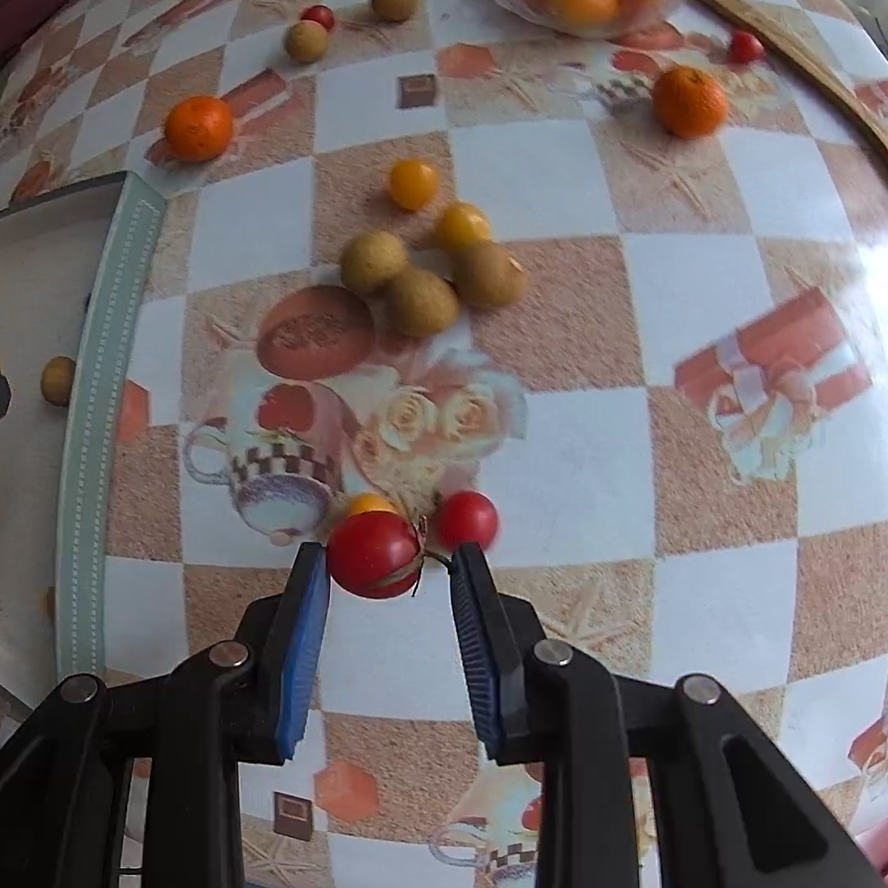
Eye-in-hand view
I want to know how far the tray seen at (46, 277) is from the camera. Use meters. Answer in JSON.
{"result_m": 0.258}

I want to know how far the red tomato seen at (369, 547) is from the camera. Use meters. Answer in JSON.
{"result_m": 0.115}

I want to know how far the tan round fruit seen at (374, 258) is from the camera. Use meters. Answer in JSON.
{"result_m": 0.181}

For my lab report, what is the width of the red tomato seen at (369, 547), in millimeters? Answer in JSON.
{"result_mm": 22}

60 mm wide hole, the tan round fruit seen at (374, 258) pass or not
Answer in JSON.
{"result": true}

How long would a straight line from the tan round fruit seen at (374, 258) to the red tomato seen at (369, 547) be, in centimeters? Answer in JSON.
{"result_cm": 11.3}

